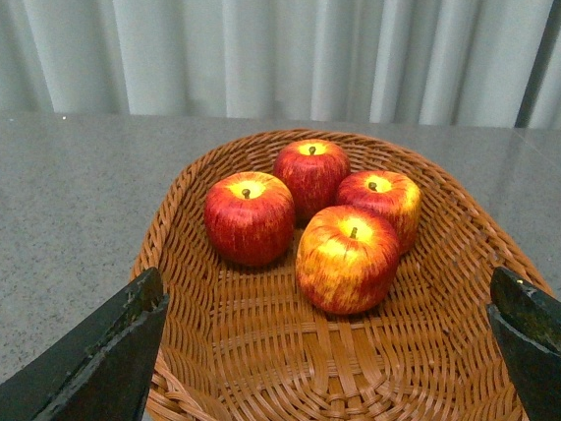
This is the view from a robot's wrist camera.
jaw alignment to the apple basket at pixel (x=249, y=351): 1.2 in left, then 5.5 in down
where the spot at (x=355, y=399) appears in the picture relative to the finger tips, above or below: below
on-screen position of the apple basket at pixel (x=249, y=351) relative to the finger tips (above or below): below
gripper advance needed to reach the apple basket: 3.3 in
